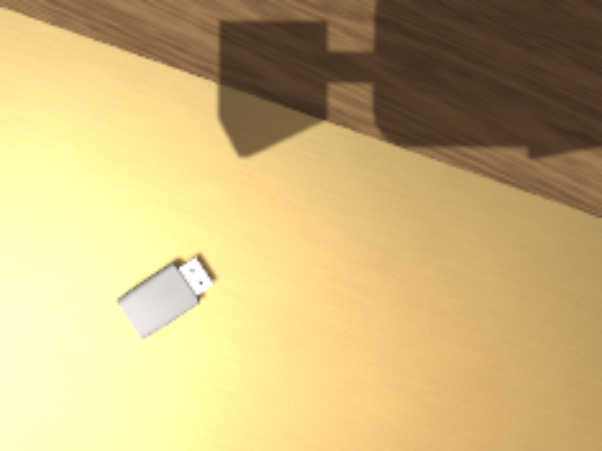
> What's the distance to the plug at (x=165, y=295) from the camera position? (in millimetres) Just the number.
338
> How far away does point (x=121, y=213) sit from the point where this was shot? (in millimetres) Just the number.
342
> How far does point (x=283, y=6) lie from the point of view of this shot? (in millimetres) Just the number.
346
